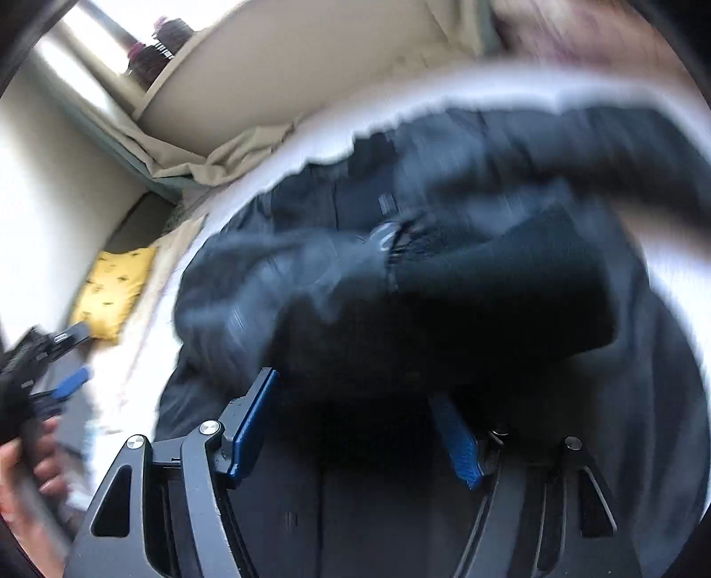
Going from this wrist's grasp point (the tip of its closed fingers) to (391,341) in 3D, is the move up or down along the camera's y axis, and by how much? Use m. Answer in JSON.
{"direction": "up", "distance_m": 0.025}

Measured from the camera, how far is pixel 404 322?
0.078 meters

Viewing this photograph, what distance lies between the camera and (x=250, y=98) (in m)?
0.644

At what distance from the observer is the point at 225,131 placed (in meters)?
0.725

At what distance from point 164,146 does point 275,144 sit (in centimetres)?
46.6

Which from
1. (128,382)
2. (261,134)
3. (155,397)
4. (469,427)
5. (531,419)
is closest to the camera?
(469,427)

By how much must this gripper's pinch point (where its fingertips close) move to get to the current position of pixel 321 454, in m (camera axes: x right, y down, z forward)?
(-0.023, 0.055, 0.019)

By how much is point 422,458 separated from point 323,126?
752 millimetres

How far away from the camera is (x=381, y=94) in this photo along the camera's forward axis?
1.885 feet

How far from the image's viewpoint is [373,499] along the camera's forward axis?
119 millimetres

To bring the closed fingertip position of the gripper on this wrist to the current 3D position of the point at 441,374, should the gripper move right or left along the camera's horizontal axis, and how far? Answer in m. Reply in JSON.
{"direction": "right", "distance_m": 0.027}

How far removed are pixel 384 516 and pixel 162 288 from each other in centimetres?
69.5

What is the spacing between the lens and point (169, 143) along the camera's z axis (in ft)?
2.329

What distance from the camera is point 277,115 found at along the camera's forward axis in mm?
708

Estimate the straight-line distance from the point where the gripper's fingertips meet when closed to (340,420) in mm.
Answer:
45

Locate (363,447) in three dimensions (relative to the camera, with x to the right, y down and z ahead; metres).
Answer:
(0.004, 0.081, 0.140)

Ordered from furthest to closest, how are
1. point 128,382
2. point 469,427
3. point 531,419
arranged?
point 128,382 > point 531,419 > point 469,427

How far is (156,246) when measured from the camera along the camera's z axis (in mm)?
744

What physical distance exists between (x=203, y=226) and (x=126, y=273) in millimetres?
299

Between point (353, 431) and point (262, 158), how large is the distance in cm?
76.5

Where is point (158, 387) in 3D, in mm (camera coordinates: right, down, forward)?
(-348, 146, 371)

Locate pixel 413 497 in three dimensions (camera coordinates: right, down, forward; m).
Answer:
(0.029, 0.098, 0.111)

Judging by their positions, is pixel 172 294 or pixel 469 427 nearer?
pixel 469 427

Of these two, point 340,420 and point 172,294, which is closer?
point 340,420

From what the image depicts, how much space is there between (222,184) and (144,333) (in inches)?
20.01

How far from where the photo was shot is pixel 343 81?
0.626 m

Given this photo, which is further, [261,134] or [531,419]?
[261,134]
